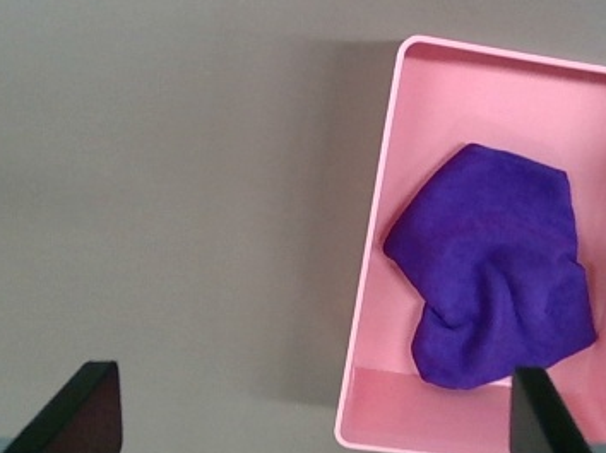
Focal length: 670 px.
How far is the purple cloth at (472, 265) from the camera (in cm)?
57.1
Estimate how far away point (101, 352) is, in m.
0.601
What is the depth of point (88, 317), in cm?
59.2
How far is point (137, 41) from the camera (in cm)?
53.9
